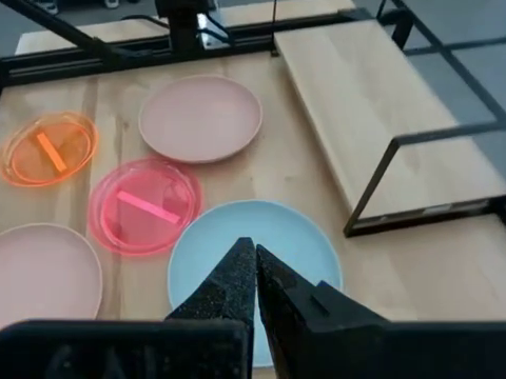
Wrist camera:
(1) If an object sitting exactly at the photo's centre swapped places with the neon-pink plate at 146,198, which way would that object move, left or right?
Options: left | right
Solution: left
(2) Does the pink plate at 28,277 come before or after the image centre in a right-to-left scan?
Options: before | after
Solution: after
